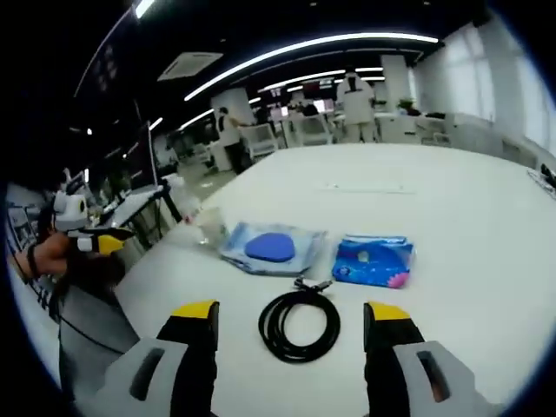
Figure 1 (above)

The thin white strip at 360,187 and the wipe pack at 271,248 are 13 inches apart.
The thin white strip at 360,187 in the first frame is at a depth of 20 inches.
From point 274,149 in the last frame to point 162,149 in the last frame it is 129 inches.
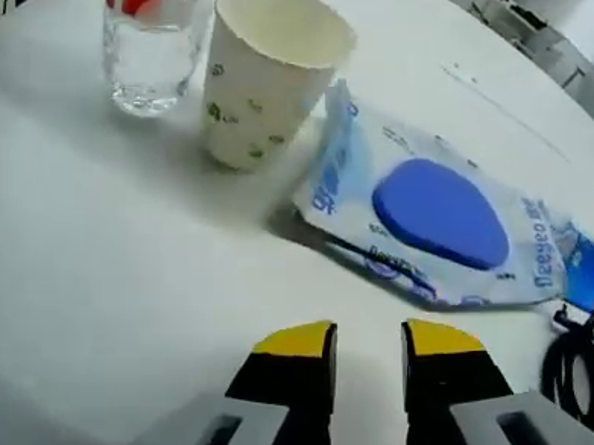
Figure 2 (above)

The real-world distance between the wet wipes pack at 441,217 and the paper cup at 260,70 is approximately 6 inches.
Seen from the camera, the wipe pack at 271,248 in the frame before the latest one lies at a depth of 14 inches.
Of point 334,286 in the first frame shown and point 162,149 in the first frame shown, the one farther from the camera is point 162,149 in the first frame shown.
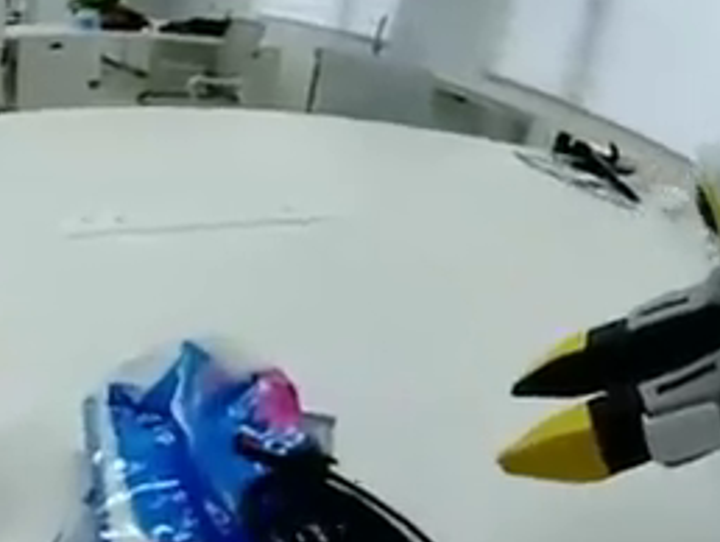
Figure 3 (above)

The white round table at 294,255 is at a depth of 22 inches.
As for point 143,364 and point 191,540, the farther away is point 143,364.
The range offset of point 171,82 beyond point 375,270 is 108 inches.
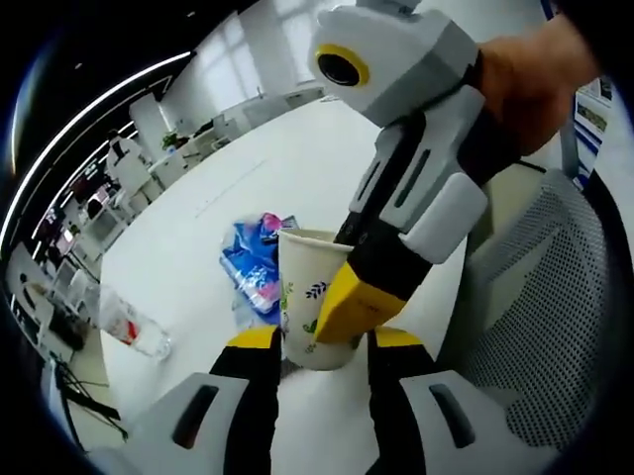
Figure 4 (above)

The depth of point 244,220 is 12 inches.
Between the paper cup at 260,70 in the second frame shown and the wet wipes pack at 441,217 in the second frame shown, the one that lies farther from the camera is the wet wipes pack.
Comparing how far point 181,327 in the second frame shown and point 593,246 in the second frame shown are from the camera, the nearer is point 181,327 in the second frame shown.
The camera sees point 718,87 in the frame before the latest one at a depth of 82 inches.
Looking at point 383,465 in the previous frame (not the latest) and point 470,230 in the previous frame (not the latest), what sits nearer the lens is point 383,465 in the previous frame (not the latest).
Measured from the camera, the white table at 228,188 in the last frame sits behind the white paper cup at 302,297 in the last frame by 17 inches.
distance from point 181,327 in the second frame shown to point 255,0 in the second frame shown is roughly 6 inches
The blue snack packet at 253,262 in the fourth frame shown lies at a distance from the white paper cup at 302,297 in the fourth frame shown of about 7 inches.
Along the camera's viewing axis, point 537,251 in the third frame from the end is 8 inches out.
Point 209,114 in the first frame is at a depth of 148 inches.
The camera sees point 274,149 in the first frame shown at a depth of 113 inches.
